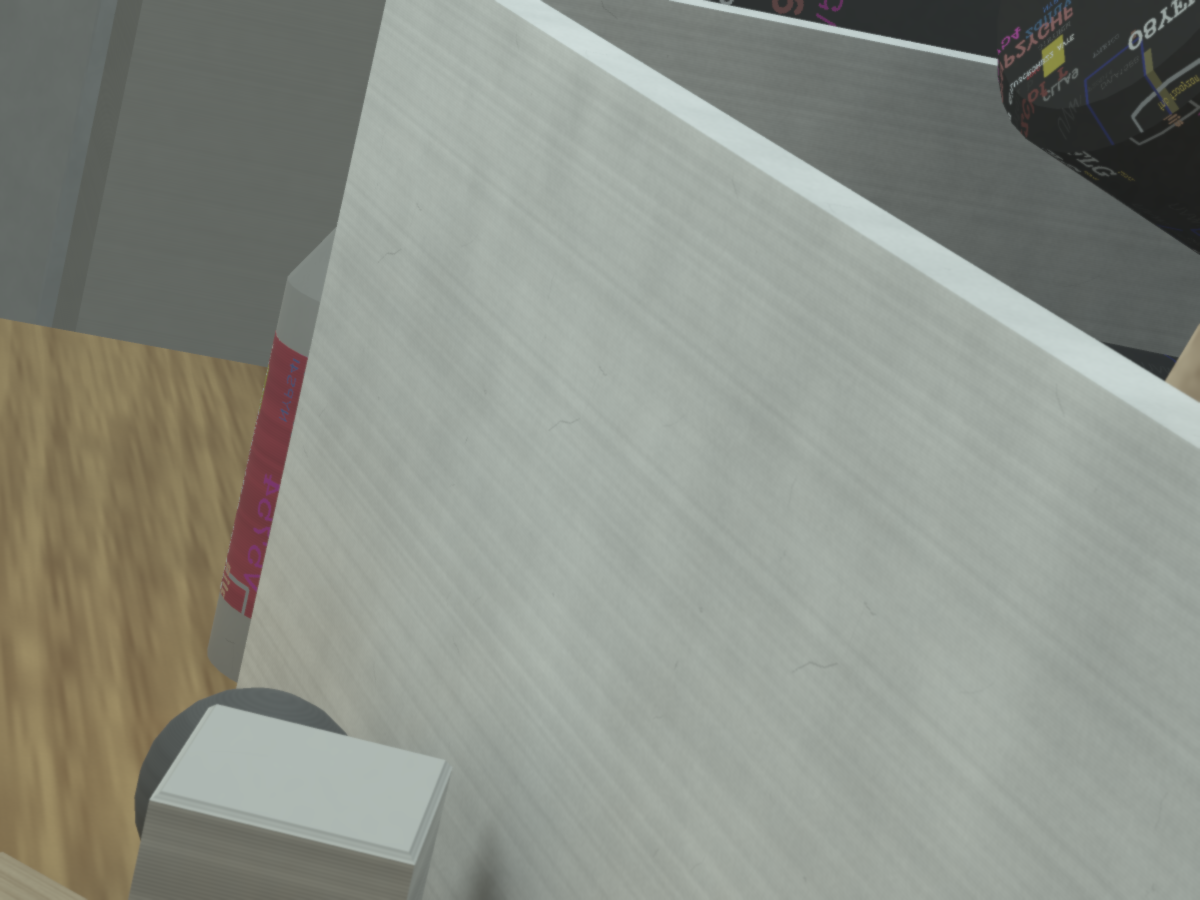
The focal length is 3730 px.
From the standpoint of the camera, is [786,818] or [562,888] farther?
[562,888]

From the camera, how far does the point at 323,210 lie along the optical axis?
256.6 centimetres

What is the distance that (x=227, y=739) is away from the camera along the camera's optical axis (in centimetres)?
60.4

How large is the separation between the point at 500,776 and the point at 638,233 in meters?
0.096

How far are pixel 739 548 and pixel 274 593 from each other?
0.827ft

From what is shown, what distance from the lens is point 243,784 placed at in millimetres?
585

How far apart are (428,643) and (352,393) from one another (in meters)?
0.086

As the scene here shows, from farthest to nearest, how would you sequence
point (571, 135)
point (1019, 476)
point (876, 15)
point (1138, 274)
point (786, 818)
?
point (876, 15)
point (1138, 274)
point (571, 135)
point (786, 818)
point (1019, 476)

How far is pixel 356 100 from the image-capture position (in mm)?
2551

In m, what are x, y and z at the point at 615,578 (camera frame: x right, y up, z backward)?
(0.002, -0.020, -0.587)

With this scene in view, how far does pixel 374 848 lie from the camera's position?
0.572 m

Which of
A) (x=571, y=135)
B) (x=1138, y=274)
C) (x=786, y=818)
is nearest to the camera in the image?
(x=786, y=818)

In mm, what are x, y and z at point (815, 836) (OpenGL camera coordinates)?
(29, -52, -500)

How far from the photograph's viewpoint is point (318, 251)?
815 mm

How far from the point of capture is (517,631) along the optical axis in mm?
627

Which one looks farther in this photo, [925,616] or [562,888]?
[562,888]

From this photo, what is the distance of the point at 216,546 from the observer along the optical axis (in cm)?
92.5

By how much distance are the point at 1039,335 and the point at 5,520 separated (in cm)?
48.2

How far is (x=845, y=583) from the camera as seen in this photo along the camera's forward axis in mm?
503

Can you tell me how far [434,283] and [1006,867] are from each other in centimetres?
27.9

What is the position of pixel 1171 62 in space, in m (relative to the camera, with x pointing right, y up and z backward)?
(0.103, 0.070, -0.669)

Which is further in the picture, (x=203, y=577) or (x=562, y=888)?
(x=203, y=577)

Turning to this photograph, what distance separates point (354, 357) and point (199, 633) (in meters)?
0.129
